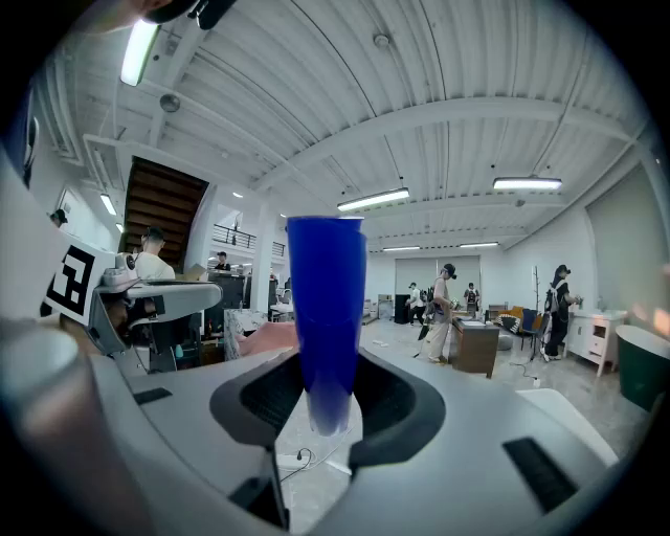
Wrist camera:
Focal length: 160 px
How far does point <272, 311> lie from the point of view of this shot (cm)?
That's 281.9 cm.
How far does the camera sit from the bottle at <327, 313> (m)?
It's about 0.063 m away.
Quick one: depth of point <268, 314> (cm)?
Approximately 282.0 cm.
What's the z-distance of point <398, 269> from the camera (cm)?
553.2 cm.
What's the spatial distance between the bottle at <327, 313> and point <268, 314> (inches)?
Approximately 122.3 in.
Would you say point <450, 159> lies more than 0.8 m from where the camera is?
yes
